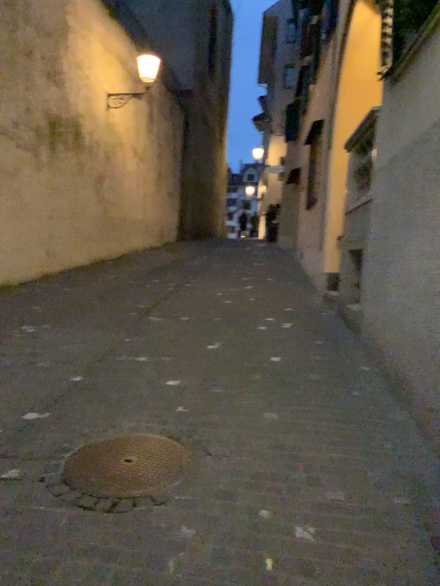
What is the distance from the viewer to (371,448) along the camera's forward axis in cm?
304

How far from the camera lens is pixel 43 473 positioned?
268cm

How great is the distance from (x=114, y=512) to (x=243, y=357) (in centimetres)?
262

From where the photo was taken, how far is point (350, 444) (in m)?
3.09

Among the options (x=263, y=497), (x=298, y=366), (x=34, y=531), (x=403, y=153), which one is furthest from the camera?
(x=298, y=366)

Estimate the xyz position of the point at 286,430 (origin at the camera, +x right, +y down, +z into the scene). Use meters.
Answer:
(0.45, 0.96, 3.27)

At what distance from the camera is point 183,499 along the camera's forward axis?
2.48 m

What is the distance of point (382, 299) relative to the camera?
13.1 feet

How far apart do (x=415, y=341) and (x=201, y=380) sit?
1771mm

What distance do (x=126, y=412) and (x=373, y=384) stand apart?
2.06 metres

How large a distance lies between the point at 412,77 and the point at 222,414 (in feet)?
10.1

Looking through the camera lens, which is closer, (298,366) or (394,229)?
(394,229)

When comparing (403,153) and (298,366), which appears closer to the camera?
(403,153)

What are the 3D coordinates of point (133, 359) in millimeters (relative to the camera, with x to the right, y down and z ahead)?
(-829, 701, 4699)

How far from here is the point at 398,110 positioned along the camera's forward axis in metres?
3.99

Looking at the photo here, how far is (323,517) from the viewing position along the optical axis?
2375 mm

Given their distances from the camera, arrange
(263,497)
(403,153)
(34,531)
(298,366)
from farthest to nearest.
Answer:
(298,366), (403,153), (263,497), (34,531)

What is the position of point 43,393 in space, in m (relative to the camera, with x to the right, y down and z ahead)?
(-1.37, 0.84, 3.81)

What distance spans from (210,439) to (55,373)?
1.81 metres

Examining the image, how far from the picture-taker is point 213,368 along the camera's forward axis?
4.49 meters

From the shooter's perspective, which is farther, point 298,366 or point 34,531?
point 298,366

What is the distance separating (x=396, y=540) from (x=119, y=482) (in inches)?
55.1

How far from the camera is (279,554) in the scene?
7.01 feet
